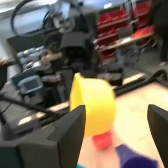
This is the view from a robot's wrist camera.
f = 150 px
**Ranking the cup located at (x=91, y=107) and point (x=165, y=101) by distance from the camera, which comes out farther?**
point (x=165, y=101)

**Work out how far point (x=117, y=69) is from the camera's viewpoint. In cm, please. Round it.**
approx. 29 centimeters

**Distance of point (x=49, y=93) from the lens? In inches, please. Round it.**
approx. 115 inches

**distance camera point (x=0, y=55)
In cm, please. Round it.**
approx. 480 centimeters

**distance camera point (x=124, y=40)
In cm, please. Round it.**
approx. 337 centimeters

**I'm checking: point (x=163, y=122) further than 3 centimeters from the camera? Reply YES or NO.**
YES

